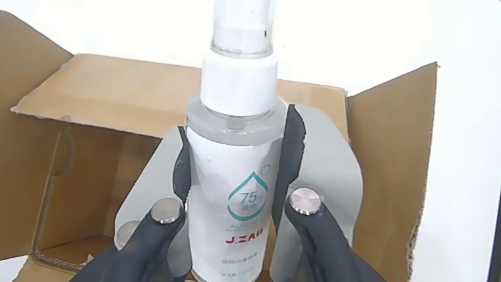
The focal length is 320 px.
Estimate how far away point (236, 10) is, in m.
0.094
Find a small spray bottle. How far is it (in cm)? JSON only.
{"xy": [237, 115], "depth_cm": 10.8}
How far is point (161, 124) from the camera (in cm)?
28.5
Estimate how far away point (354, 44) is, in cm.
49.5
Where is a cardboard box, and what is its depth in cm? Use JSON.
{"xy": [43, 151], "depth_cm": 34.9}
